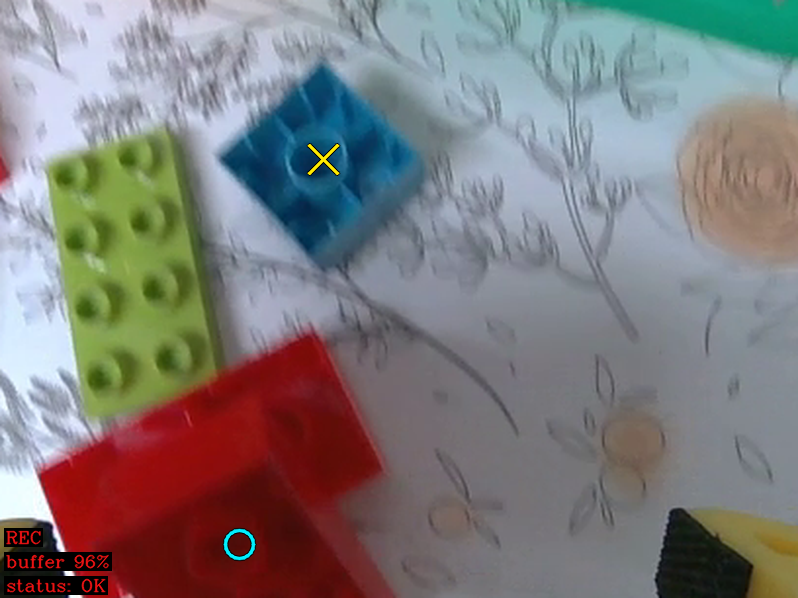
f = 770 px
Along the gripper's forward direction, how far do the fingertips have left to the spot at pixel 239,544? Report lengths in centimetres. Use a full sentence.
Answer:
For the fingertips to be even with the spot at pixel 239,544, the arm must advance 2.1 cm.
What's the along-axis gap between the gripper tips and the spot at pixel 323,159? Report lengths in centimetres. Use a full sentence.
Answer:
Ignoring sideways offset, the spot at pixel 323,159 is ahead of the fingertips along the gripper's pointing direction by 9.1 cm.
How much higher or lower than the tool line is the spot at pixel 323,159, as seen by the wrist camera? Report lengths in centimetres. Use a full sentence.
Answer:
Aligning the fingers with the spot at pixel 323,159, as seen in the wrist camera, takes a vertical move of 2.1 cm up.
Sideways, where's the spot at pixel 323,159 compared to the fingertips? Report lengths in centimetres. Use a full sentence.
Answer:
The side offset from the fingertips to the spot at pixel 323,159 works out to 0.7 cm left.
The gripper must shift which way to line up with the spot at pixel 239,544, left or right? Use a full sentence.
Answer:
To center on the spot at pixel 239,544, the arm must translate left.
